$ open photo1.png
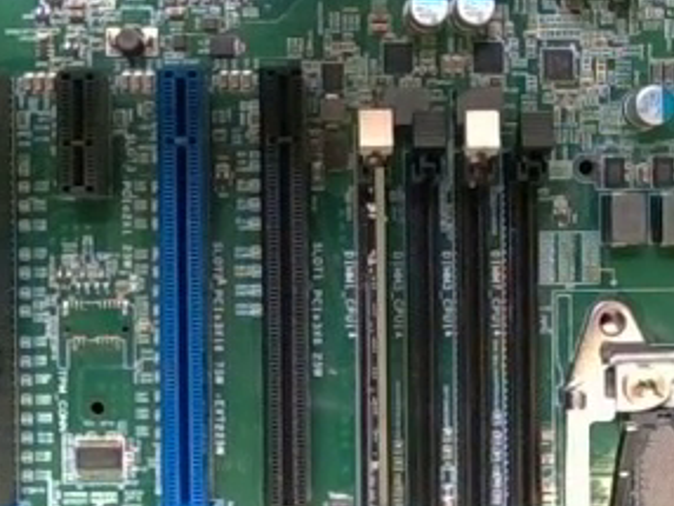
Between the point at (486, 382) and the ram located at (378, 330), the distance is 1.0 inches.
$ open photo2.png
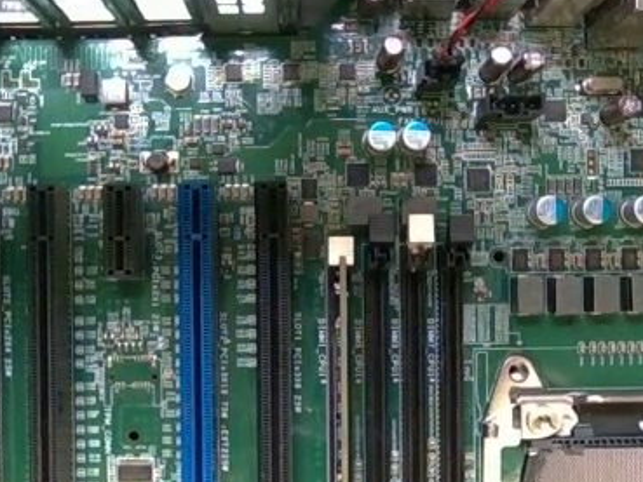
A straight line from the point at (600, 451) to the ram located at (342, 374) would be 3.0 inches long.
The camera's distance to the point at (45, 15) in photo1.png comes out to 7.5 inches.
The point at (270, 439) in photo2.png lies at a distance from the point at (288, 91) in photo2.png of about 3.8 inches.
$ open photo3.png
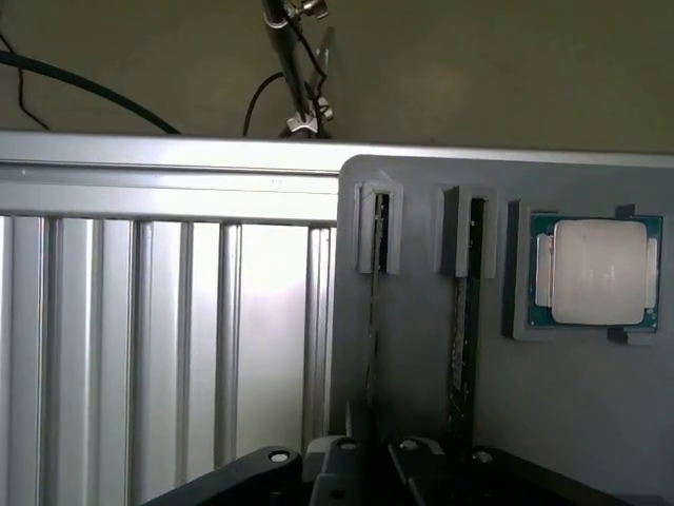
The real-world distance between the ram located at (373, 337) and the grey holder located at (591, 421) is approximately 4.1 inches.
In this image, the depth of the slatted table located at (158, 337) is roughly 7.3 inches.
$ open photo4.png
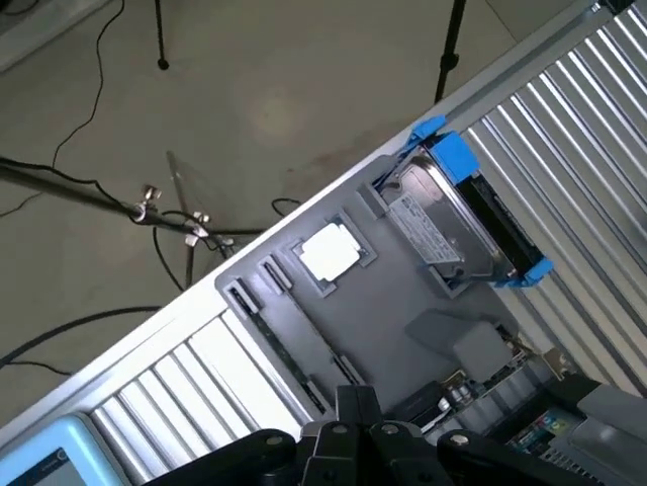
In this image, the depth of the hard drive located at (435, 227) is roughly 11.1 inches.
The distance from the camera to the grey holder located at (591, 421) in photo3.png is 7.1 inches.
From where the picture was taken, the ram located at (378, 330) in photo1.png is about 7.5 inches away.
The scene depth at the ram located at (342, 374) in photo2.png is 7.3 inches.
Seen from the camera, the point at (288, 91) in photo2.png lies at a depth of 7.7 inches.
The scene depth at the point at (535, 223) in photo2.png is 7.6 inches.
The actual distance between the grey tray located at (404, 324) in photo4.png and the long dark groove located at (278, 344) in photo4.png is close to 4.7 inches.
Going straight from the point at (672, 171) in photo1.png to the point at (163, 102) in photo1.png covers 4.2 inches.
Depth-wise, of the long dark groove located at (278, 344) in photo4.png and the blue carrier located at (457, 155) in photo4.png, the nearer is the blue carrier.
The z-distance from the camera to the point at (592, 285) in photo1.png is 7.7 inches.
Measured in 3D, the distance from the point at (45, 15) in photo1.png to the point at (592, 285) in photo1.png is 5.0 inches.
